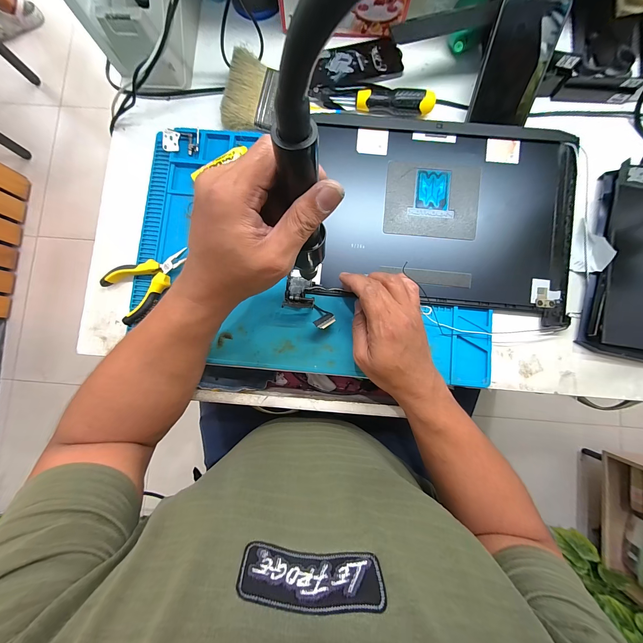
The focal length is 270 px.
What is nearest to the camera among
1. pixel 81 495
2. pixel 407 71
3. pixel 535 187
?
pixel 81 495

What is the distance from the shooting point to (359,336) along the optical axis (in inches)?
12.18

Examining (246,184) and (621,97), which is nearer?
(246,184)

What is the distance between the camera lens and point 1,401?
1.142 m

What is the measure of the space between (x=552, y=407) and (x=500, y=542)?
1.122 meters

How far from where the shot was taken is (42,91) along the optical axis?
1.238 meters

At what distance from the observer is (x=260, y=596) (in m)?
0.166

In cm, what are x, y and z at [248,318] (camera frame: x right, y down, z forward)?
(-9.8, -0.4, 36.0)

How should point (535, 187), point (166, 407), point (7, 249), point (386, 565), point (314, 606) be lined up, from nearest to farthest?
point (314, 606) → point (386, 565) → point (166, 407) → point (535, 187) → point (7, 249)

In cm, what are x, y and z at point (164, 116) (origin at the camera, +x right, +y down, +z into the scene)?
(-23.1, -30.1, 39.6)

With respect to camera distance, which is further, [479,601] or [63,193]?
[63,193]

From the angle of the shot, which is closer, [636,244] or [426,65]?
[426,65]

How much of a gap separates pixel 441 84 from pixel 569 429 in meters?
1.309

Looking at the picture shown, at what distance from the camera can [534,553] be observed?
10.56 inches

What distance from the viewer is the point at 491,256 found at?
354 millimetres

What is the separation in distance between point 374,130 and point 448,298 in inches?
9.63

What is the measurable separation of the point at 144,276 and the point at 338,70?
1.307 feet

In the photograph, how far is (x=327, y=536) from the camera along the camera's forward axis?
0.701 feet

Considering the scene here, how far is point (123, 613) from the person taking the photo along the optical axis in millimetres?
152

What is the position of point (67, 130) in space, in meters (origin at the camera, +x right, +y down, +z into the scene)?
(-1.143, -0.859, 1.218)

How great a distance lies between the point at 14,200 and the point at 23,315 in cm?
47.6

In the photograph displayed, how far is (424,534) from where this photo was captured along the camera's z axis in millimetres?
221

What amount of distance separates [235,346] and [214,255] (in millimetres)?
187
